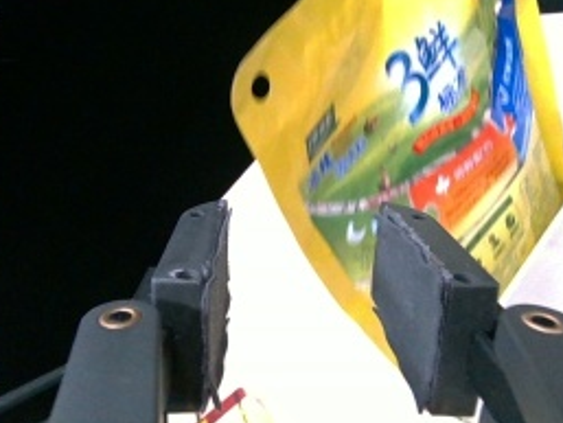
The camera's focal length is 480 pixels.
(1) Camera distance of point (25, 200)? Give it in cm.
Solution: 94.1 cm or so.
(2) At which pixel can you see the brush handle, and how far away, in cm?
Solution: This photo doesn't show any brush handle.
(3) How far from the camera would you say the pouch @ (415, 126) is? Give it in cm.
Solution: Approximately 17.8 cm.
